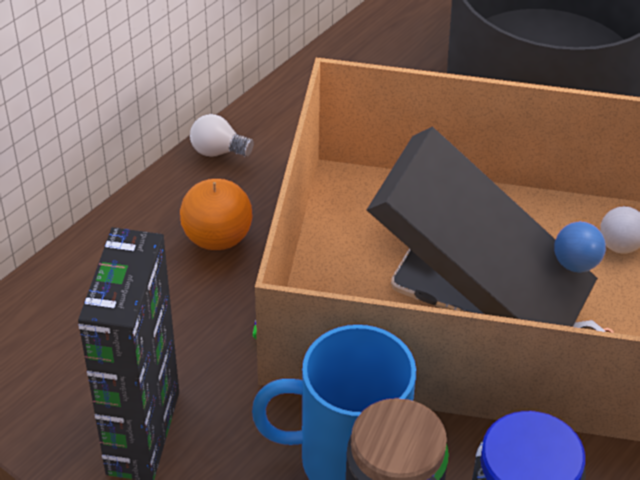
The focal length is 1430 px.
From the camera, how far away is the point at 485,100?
1.218 metres

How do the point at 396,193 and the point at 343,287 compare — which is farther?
the point at 343,287

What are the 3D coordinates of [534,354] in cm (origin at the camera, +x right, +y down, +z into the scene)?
(15.7, 8.4, 105.1)

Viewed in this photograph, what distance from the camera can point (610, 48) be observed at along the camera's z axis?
49.06 inches

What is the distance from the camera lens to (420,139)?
1.110 metres

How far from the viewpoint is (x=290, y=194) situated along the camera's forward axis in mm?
1144

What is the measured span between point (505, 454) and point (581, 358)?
0.362 ft

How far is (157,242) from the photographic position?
3.238 ft

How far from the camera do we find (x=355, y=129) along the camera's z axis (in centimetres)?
126.9

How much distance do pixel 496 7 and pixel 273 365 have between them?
509mm

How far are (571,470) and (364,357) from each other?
0.179 m

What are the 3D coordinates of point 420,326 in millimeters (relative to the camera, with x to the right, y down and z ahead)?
(74, 63, 1050)

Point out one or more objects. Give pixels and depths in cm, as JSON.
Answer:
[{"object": "mug", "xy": [343, 382], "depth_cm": 108.3}, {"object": "bulb", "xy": [218, 137], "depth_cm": 128.4}]

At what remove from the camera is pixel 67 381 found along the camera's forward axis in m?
1.138

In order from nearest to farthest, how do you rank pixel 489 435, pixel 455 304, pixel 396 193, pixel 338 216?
1. pixel 489 435
2. pixel 396 193
3. pixel 455 304
4. pixel 338 216

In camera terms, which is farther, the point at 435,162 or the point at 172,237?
the point at 172,237

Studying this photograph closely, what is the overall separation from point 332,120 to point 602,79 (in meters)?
0.243

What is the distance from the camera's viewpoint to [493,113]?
1.228 m
